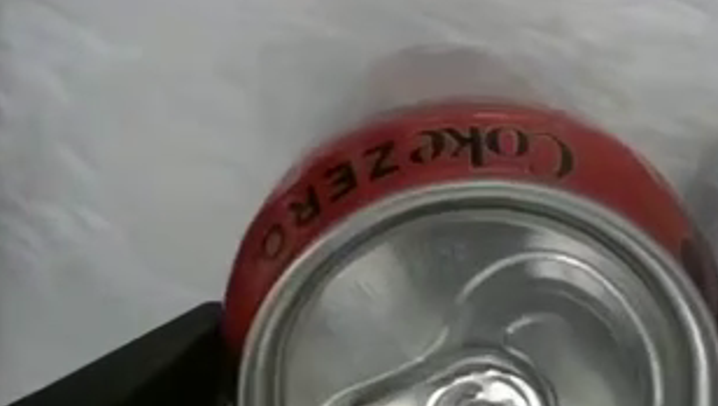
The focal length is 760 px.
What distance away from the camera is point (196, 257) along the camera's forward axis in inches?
8.60

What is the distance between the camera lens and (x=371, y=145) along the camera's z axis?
0.322 feet

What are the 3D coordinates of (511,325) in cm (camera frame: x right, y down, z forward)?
(1.9, 1.5, 9.2)

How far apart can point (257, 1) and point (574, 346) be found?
5.36 inches

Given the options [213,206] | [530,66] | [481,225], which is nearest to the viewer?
[481,225]

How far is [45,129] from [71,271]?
4.2cm

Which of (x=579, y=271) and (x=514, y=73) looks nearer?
(x=579, y=271)

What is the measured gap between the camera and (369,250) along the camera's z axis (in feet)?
0.30

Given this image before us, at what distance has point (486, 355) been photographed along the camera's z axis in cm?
9.2

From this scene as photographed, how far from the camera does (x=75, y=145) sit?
0.702ft

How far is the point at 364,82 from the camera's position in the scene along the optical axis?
0.20 meters

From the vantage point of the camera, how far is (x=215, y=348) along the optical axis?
0.321 ft

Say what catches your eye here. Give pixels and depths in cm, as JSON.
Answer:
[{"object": "red can", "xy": [474, 390], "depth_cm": 9.3}]

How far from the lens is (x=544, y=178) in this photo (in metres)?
0.09

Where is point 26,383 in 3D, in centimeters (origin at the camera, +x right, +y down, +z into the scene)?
(-10.2, 5.5, 23.7)

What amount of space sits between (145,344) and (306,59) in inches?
4.78

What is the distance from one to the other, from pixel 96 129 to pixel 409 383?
14.8 centimetres

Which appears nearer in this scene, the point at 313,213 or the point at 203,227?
the point at 313,213
